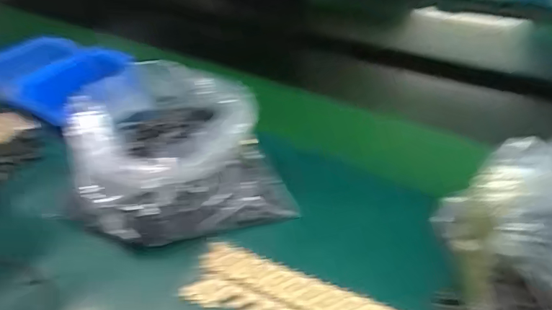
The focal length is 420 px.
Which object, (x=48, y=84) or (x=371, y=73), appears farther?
(x=371, y=73)

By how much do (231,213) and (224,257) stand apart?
46 mm

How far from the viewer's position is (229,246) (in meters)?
0.426

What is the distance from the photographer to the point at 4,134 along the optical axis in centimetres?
59.5

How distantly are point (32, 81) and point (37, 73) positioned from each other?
1.7 centimetres

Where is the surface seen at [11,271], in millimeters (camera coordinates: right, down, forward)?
(-260, 114, 417)

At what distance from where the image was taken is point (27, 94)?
613 mm

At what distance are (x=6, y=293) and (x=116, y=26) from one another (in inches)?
30.92

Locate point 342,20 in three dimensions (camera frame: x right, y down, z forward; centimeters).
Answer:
(16.9, -34.0, 107.4)

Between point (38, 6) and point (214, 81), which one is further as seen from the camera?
point (38, 6)

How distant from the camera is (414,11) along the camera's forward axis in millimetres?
998

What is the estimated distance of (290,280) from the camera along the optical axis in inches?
15.28

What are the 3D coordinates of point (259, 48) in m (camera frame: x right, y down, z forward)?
(-0.037, -0.241, 0.962)

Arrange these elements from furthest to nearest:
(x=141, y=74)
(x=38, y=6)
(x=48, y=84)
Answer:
(x=38, y=6), (x=48, y=84), (x=141, y=74)

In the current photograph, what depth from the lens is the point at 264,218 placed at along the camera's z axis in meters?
0.441

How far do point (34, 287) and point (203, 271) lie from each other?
0.550 ft

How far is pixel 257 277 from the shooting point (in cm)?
39.3

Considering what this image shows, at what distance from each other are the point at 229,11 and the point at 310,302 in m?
0.757

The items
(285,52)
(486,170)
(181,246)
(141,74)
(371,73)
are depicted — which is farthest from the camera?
(285,52)

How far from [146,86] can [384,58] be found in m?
0.408

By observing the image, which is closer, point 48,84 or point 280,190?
point 280,190

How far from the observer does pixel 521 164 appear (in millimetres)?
350

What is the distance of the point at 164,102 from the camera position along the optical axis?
0.504 metres
